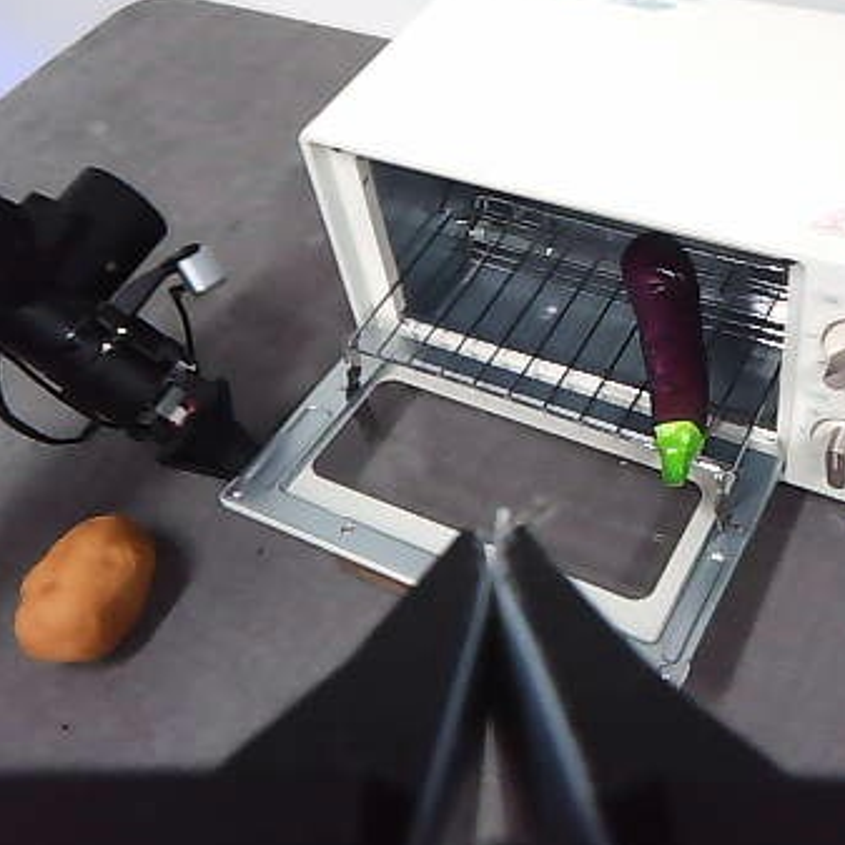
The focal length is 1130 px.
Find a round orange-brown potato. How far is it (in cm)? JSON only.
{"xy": [83, 598], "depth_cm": 62.6}
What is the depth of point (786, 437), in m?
0.63
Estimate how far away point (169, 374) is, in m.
0.65
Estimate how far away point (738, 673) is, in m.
0.61
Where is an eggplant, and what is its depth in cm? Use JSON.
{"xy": [658, 272], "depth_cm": 63.4}
